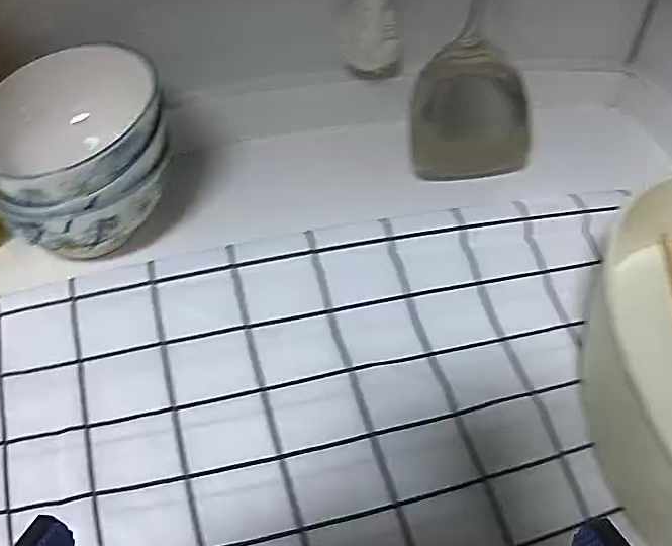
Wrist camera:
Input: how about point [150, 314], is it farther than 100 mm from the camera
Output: yes
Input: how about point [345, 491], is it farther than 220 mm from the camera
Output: yes
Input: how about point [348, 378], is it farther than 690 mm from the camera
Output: no
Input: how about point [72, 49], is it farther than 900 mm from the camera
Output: no
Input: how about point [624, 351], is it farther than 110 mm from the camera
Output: yes
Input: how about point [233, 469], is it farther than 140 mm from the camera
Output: yes
